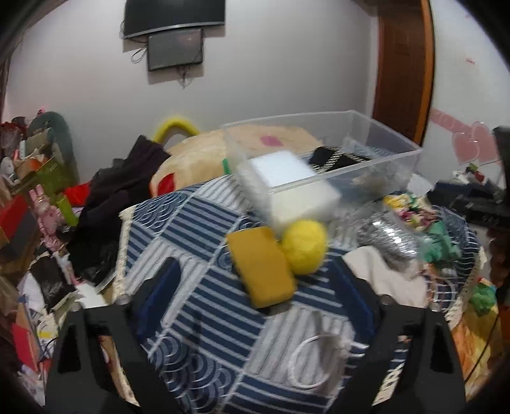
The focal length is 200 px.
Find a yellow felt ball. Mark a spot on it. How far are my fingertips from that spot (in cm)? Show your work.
Where the fingertips would meet: pixel (254, 256), depth ≈ 13.1 cm
Yellow felt ball: pixel (303, 245), depth ≈ 14.7 cm
Forward = object depth - fingertip depth = 14.7 - 13.1 = 1.6 cm
Right of the fingertips ≈ 3.8 cm
Down from the fingertips ≈ -0.4 cm
Total distance = √(forward² + right² + down²) = √(1.6² + 3.8² + (-0.4)²) = 4.1 cm
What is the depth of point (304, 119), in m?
0.28
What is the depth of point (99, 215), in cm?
46.7
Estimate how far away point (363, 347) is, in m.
0.11
